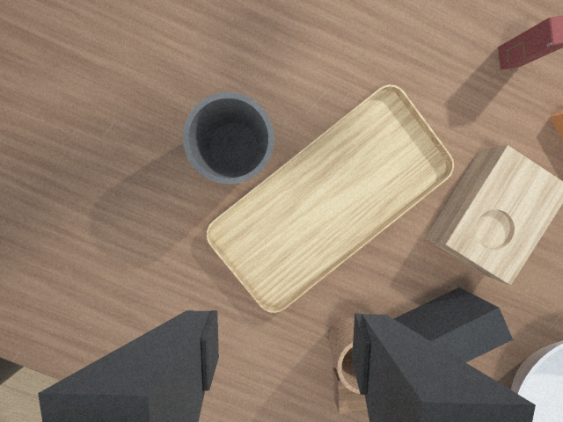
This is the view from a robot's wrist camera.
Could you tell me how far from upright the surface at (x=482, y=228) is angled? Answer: 90°
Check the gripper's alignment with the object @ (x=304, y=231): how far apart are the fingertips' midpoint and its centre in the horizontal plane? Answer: 66 mm
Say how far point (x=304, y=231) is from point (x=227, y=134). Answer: 114 mm
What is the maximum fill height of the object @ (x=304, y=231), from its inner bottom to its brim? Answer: 13 mm
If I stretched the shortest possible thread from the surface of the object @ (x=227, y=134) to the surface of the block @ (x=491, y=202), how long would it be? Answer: 168 mm
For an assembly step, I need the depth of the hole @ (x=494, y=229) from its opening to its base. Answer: 6 mm
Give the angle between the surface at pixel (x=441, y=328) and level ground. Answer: 90°
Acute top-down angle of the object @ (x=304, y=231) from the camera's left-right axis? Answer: 38°
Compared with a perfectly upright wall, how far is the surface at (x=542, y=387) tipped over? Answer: 90°
